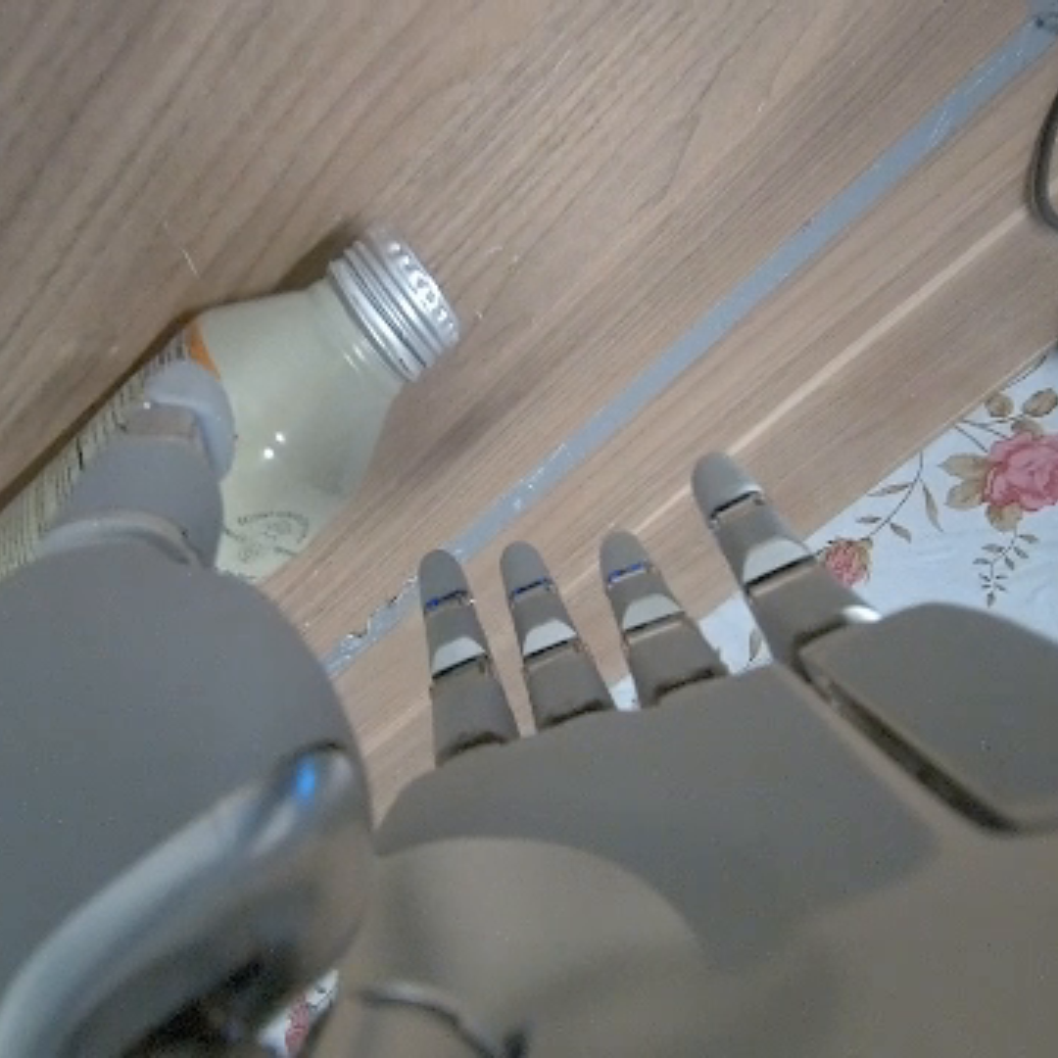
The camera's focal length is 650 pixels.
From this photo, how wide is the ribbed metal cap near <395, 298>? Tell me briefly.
About 2.3 cm across.
